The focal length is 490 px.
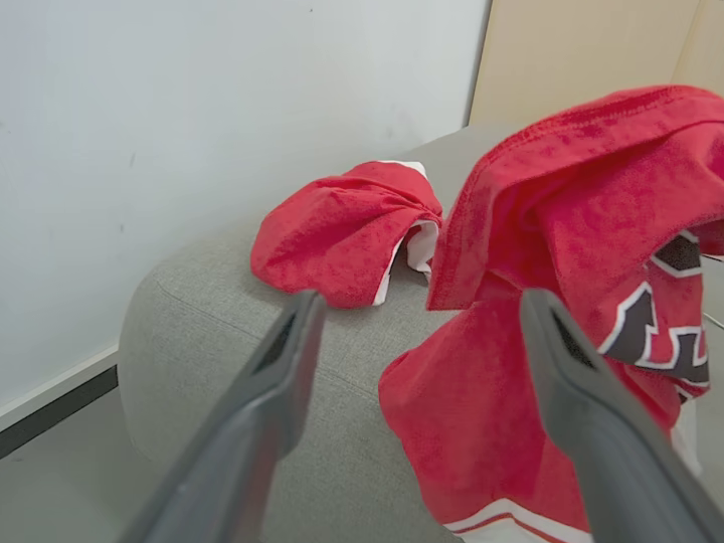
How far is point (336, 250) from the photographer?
43.0 centimetres

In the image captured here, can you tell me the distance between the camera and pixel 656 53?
125.0cm

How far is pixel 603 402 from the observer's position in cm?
7.3

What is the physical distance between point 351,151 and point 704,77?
3.180 feet

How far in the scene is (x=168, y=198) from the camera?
76.7 centimetres

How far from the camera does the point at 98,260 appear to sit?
27.66 inches

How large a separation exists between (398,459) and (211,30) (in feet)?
2.129

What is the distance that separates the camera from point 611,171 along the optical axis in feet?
0.549

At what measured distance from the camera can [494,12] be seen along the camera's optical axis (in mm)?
1438

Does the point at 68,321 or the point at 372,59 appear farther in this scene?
the point at 372,59

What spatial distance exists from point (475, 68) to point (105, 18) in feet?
4.135

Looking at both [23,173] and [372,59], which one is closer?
[23,173]

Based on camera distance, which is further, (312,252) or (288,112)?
(288,112)

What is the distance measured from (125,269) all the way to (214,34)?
1.206ft

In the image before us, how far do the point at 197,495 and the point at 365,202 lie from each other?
14.44 inches

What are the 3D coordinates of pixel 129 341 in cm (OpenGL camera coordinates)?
(-23.2, -7.0, -51.3)

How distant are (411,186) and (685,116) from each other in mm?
363

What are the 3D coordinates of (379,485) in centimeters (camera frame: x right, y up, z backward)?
(1.4, -16.6, -38.0)

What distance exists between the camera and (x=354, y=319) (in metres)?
0.437

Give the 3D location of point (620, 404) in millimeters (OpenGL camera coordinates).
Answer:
(40, -21, -71)

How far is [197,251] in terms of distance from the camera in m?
0.525

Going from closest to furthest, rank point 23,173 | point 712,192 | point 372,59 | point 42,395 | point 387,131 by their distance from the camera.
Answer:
point 712,192, point 23,173, point 42,395, point 372,59, point 387,131

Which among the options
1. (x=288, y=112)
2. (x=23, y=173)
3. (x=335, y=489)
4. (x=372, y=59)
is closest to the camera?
(x=335, y=489)
